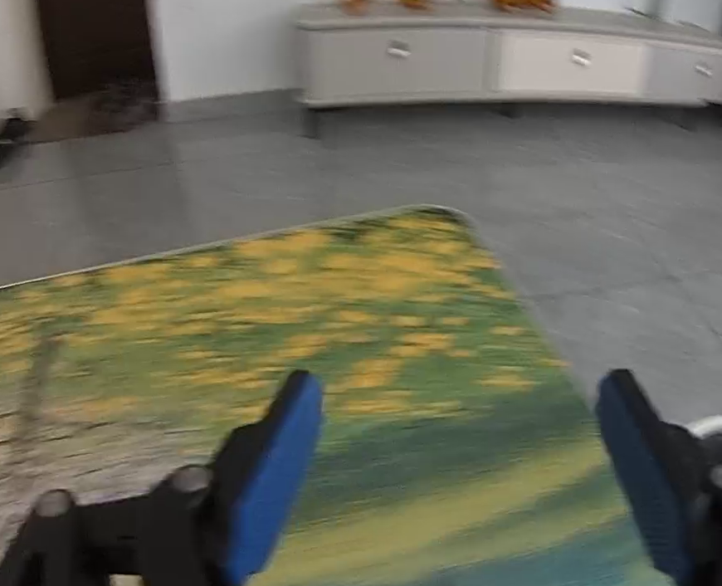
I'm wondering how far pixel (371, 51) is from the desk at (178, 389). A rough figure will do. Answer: roughly 142 cm
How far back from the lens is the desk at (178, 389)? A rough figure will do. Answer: Roughly 34 cm from the viewpoint.
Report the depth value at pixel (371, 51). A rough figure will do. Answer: 148 cm or so.
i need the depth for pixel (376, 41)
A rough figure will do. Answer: Roughly 146 cm.
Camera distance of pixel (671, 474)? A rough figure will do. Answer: 7 cm, roughly.
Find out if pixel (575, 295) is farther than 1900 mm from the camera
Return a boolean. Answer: false
